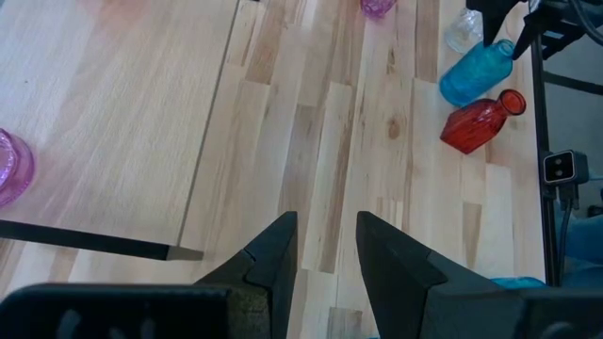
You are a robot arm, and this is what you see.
If they were matching objects, which would take up more pixels in this wrist-camera shot, the ribbed pink vase at pixel (17,165) or the red vase at pixel (476,121)?
the ribbed pink vase

From this camera angle, which side of the ribbed pink vase at pixel (17,165) should you search to find the red vase at pixel (476,121): right or left?
right

Between the claim that the ribbed pink vase at pixel (17,165) is further left than the red vase at pixel (476,121) and the claim that the red vase at pixel (476,121) is further left than the ribbed pink vase at pixel (17,165), which is correct, the first claim or the second claim?
the first claim

